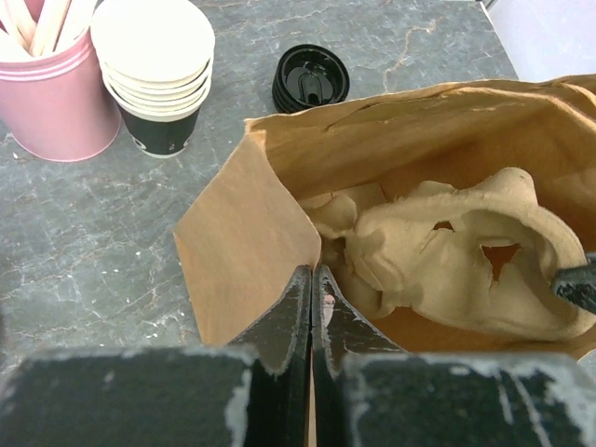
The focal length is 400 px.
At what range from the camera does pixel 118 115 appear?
438mm

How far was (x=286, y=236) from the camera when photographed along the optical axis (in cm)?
15.2

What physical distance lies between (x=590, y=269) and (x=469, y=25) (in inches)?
26.50

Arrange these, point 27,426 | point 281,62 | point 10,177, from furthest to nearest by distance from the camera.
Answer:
point 281,62
point 10,177
point 27,426

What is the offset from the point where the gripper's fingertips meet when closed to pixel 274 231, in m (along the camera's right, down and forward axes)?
(-0.015, -0.016, 0.010)

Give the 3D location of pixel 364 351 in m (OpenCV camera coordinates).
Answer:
(0.013, 0.024, 0.075)

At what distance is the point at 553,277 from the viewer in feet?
0.506

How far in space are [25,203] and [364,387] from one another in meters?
0.462

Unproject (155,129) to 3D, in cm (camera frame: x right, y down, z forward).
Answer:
(-13.5, -8.9, 38.8)

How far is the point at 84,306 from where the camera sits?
39.1 centimetres

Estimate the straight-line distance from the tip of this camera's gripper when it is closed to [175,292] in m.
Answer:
0.301

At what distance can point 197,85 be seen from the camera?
0.343m

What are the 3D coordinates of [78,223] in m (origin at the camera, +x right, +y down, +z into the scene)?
(-0.219, 0.001, 0.412)

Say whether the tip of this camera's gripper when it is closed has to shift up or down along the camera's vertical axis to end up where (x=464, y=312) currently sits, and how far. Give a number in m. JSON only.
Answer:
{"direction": "down", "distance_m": 0.025}

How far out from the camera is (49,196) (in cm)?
41.3

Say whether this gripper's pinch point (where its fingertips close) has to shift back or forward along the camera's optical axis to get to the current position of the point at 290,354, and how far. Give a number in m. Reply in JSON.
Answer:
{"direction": "back", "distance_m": 0.075}

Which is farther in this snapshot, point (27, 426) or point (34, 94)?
point (34, 94)

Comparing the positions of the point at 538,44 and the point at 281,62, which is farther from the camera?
the point at 538,44

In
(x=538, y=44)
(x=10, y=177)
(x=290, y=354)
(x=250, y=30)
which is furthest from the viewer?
(x=538, y=44)

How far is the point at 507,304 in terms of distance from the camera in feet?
0.591

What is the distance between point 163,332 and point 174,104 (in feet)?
0.713

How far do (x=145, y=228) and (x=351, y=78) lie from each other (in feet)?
1.131

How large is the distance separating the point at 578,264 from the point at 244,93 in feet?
1.450

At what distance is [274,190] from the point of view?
0.483 ft

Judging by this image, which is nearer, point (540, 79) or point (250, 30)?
point (250, 30)

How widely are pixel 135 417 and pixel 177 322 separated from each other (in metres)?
0.401

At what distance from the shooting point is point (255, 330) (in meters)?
0.090
